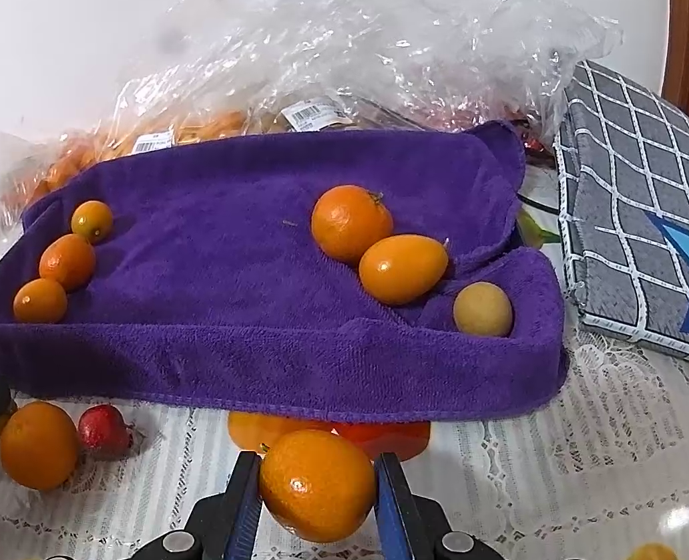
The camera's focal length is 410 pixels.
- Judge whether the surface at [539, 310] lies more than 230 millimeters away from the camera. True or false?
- false
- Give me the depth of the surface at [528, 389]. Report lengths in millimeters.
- 140 millimeters
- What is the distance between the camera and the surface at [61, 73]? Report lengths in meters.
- 0.386 meters
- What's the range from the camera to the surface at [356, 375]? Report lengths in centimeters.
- 14.2 centimeters
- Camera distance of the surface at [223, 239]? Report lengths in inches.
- 9.9 inches
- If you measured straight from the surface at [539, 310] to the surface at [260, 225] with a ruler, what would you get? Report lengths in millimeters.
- 176 millimeters
